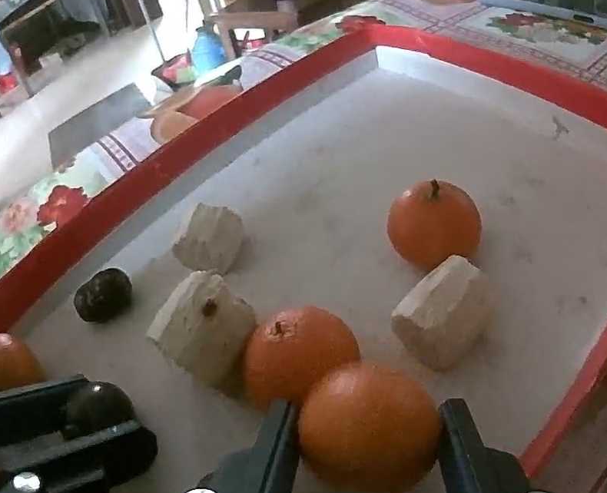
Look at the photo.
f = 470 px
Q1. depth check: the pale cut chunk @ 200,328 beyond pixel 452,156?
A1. No.

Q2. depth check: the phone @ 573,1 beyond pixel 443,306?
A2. Yes.

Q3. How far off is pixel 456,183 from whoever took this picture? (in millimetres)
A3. 198 millimetres from the camera.

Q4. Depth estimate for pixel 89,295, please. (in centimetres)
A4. It's roughly 18.3 centimetres from the lens.

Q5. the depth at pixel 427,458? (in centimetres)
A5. About 9.9 centimetres from the camera.

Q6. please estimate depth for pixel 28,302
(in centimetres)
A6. Around 19.8 centimetres.

